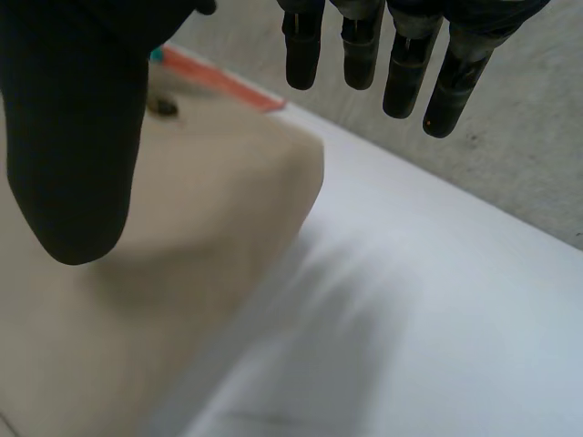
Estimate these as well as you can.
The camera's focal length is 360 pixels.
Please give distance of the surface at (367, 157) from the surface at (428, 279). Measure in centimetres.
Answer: Roughly 28.3 centimetres
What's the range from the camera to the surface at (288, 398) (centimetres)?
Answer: Roughly 18.3 centimetres
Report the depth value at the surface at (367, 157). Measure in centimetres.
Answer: Roughly 55.4 centimetres
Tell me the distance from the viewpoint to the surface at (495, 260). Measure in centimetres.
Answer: Roughly 38.3 centimetres
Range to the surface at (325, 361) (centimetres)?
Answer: Roughly 20.9 centimetres
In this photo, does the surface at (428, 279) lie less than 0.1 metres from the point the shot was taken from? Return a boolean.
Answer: False
